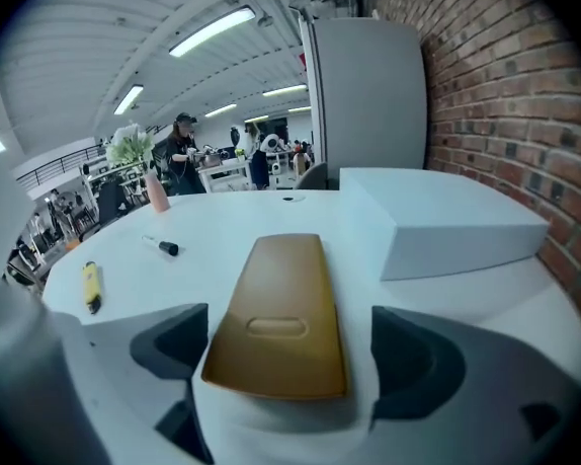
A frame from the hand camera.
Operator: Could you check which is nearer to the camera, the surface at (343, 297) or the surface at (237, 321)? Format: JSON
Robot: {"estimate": "surface at (237, 321)"}
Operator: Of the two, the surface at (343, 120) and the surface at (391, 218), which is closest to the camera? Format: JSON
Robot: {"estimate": "surface at (391, 218)"}
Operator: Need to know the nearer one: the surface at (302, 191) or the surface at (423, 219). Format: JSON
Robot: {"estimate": "surface at (423, 219)"}
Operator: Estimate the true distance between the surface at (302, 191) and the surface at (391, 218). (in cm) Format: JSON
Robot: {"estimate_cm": 30.6}
